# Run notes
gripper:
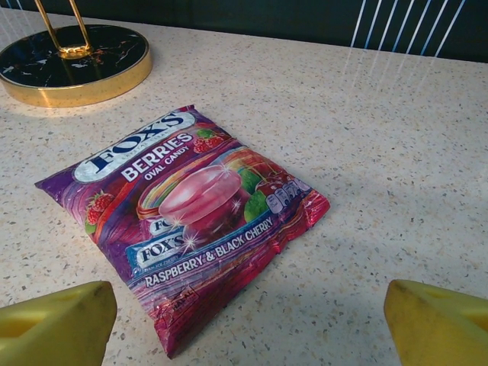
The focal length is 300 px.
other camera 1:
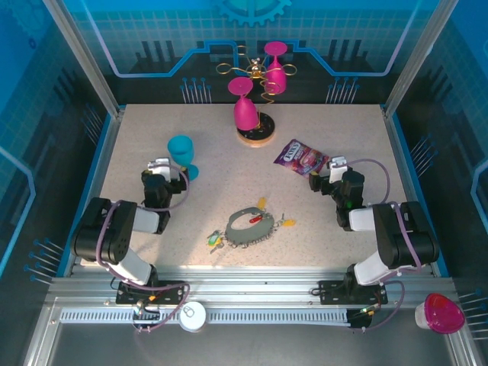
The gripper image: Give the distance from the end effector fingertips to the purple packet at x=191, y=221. 8.0 cm.
